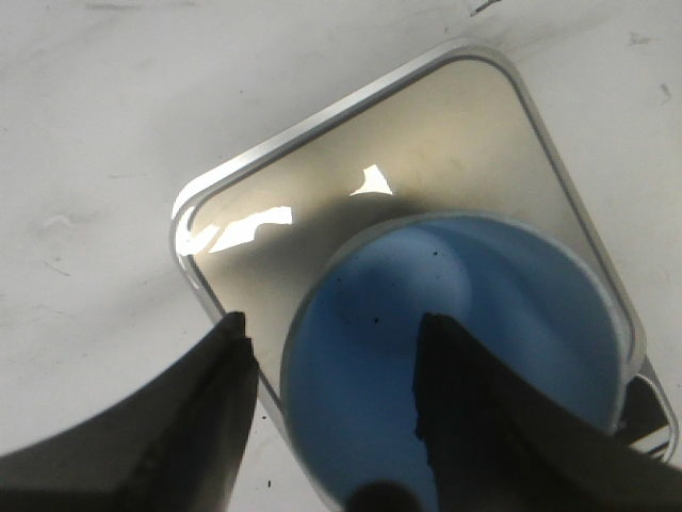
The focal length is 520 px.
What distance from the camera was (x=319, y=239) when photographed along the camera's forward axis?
19.0 centimetres

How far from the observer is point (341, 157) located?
18.6 cm

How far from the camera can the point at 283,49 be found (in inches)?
8.45

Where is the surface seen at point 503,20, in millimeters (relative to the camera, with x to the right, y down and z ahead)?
(67, -88, 218)

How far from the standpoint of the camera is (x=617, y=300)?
20.0cm

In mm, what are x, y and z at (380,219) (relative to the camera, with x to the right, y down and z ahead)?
(14, -5, 192)

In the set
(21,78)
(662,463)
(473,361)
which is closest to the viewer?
(662,463)

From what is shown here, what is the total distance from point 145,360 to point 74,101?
0.11 m

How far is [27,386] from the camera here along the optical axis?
0.23 metres

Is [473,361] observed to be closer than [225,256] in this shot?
Yes

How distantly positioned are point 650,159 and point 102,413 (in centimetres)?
23.4

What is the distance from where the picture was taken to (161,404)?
0.263ft

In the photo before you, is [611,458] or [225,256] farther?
[225,256]

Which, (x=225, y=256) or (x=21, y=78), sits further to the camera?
(x=21, y=78)

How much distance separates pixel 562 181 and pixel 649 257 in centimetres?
7.2

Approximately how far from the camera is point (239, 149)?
8.55 inches

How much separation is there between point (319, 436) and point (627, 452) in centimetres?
7.5

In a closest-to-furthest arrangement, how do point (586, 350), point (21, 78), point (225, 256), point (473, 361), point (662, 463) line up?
1. point (662, 463)
2. point (473, 361)
3. point (586, 350)
4. point (225, 256)
5. point (21, 78)

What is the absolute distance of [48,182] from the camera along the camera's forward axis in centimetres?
21.7

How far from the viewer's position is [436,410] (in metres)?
0.11

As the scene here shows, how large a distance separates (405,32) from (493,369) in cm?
16.3

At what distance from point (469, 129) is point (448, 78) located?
20 millimetres

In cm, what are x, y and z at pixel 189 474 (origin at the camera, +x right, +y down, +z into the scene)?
(-2.3, 3.7, 8.0)
